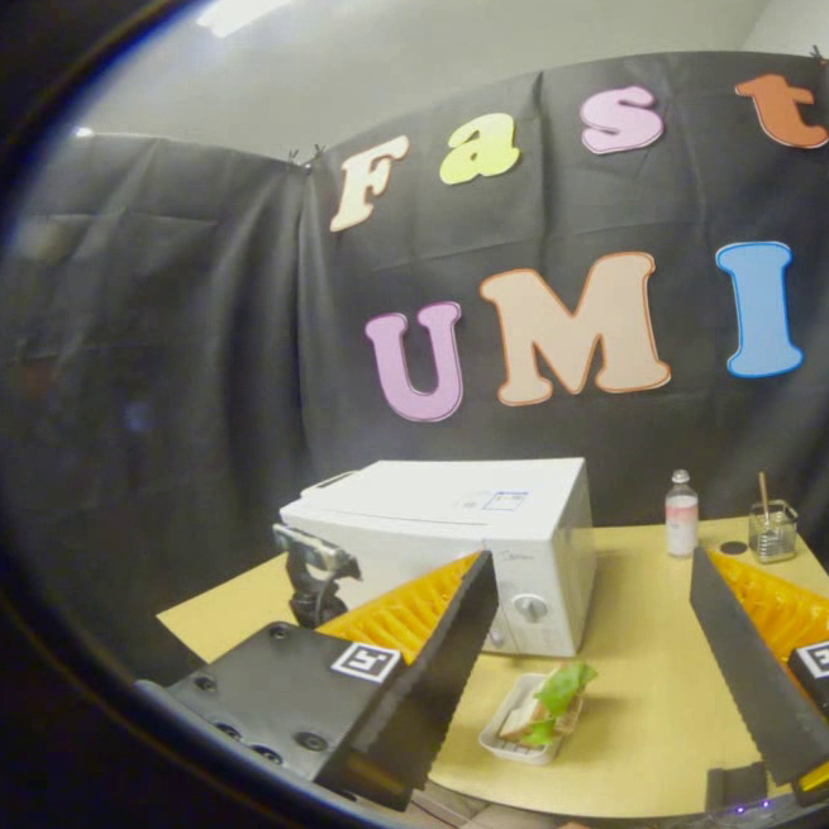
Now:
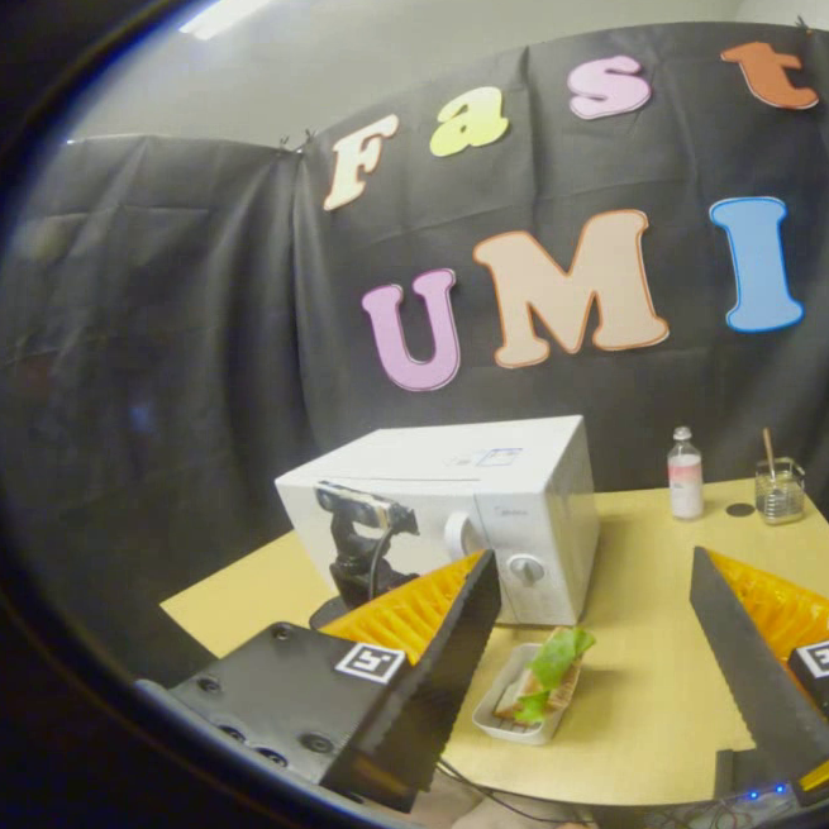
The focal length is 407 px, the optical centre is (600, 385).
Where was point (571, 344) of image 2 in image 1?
[574, 385]
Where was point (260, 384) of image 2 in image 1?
[260, 403]
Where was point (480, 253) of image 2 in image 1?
[486, 289]
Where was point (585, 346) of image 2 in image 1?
[587, 387]
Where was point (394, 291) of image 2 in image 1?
[398, 321]
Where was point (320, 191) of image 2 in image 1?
[327, 211]
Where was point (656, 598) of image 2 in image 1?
[652, 631]
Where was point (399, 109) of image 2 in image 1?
[409, 130]
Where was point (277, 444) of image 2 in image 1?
[276, 465]
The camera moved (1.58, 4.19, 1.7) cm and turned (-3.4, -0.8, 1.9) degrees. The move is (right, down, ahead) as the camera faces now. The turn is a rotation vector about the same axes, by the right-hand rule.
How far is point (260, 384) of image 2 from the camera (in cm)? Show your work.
Match in image 1: (260, 403)
Lens distortion: too large to triangulate
Depth ≈ 84.1 cm
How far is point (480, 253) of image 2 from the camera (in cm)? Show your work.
Match in image 1: (486, 289)
Lens distortion: too large to triangulate
Depth ≈ 79.6 cm
